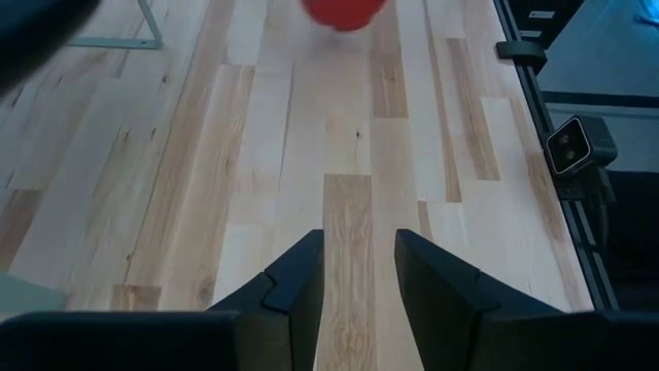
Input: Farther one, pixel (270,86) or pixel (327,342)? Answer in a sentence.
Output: Pixel (270,86) is more distant.
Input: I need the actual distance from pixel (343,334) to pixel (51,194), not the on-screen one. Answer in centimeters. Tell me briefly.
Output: 29.9 cm
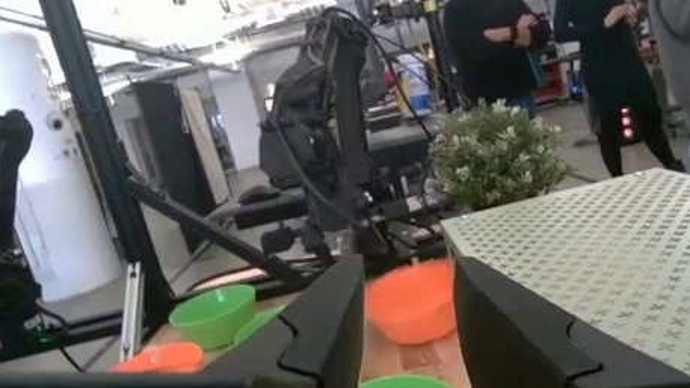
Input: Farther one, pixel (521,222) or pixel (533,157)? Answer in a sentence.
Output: Pixel (533,157) is more distant.
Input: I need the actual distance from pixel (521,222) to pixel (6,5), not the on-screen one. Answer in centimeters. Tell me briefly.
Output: 440.7 cm
